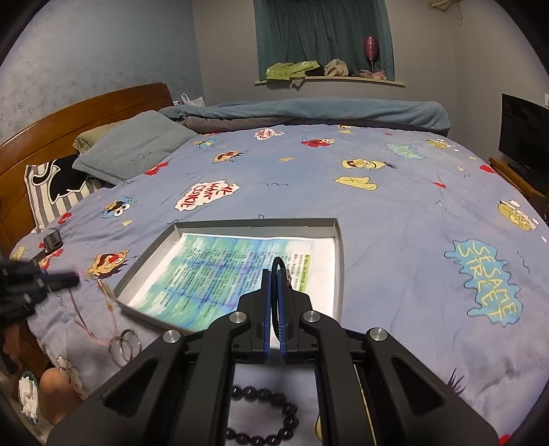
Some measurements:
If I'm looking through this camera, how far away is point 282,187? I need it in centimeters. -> It's roughly 48.0 cm from the lens.
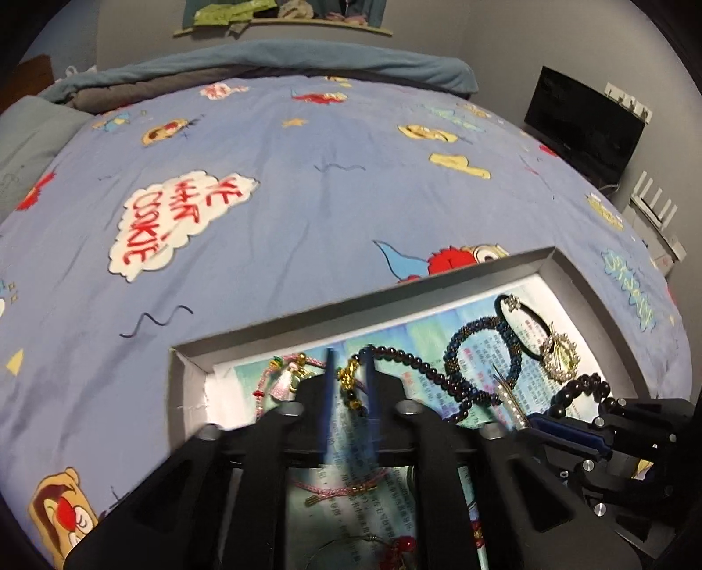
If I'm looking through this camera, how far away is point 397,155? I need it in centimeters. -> It's roughly 33.0 cm from the lens.
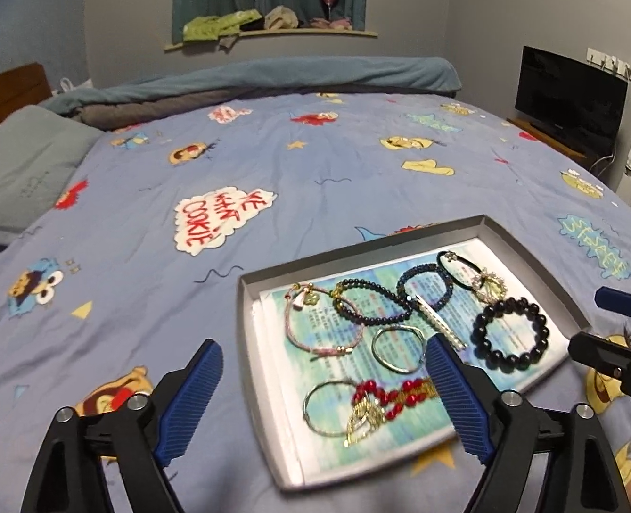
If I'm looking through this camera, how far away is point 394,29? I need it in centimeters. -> It's roughly 177.2 cm from the lens.
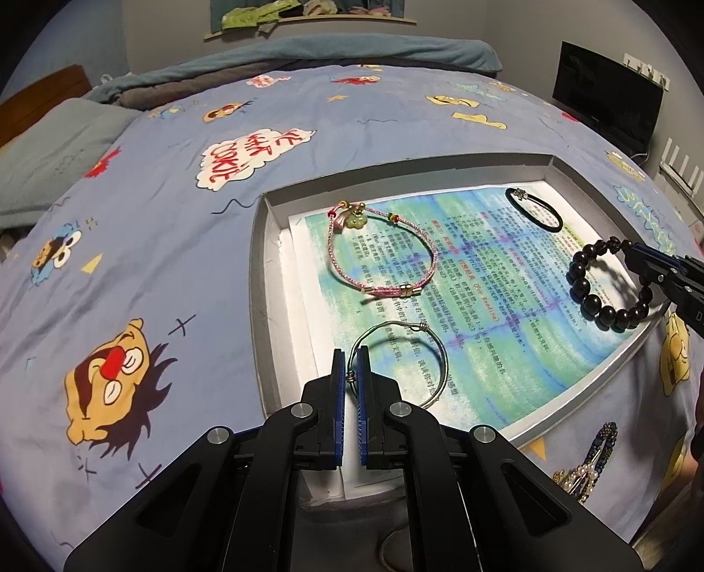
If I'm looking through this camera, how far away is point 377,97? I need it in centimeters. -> It's roughly 42.7 cm from the lens.
